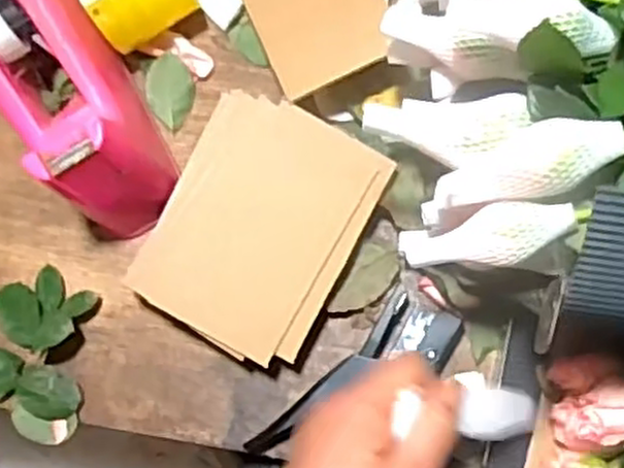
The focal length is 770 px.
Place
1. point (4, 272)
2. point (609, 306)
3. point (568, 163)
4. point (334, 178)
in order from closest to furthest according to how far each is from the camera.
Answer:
1. point (609, 306)
2. point (568, 163)
3. point (334, 178)
4. point (4, 272)

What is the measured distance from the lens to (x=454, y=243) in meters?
0.379

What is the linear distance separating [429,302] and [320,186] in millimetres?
101

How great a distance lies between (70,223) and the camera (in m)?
0.538

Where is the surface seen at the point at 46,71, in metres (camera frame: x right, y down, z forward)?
(-0.162, -0.097, 0.508)

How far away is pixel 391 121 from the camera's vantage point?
1.273 feet

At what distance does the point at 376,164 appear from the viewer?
0.476 meters

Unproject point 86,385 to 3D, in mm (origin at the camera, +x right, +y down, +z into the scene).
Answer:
(-149, 101, 514)

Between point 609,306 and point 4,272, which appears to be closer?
point 609,306

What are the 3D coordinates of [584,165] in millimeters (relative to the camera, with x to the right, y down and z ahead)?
(124, -30, 349)

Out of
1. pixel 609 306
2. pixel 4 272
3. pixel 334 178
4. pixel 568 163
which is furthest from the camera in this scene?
pixel 4 272

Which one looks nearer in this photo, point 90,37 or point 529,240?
point 529,240

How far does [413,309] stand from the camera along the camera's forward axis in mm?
488

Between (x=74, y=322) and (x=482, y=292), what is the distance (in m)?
0.263

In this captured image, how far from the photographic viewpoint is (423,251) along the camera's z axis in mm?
386

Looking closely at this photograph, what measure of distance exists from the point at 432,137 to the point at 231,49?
0.210 meters

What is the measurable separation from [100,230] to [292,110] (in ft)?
0.508

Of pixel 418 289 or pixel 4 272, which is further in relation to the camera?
pixel 4 272

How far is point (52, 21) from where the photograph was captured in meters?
0.474

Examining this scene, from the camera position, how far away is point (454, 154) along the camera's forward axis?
14.83 inches

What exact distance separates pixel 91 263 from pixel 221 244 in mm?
105

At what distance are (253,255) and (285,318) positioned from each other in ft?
0.140

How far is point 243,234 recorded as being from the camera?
18.80 inches
